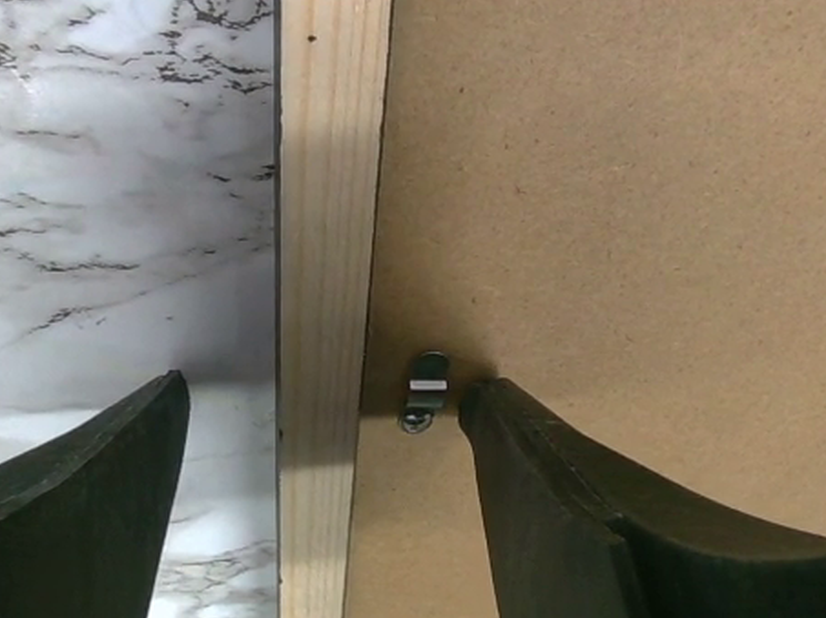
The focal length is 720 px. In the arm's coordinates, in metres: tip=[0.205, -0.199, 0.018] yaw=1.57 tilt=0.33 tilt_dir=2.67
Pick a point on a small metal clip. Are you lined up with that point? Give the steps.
Small metal clip: pixel (429, 369)
Spot straight below the gripper: (333, 395)
Gap right in the picture ≈ 0.019 m
Gap up in the picture ≈ 0.007 m
Picture right, in the arm's axes = (cos(yaw), sin(yaw)) = (cos(1.57), sin(1.57)) = (0.001, 1.000)
Picture up, in the arm's axes = (-sin(yaw), cos(yaw)) = (-1.000, 0.001)
Move = gap right × picture right + gap up × picture up = 0.019 × (0.001, 1.000) + 0.007 × (-1.000, 0.001) = (-0.007, 0.019) m
Target = tip + move = (0.205, -0.199) + (-0.007, 0.019) = (0.198, -0.180) m
Distance to move = √((-0.007)² + 0.019²) = 0.02025 m
Lined up (within 0.02 m)? 0.02025 ≥ 0.02, so no
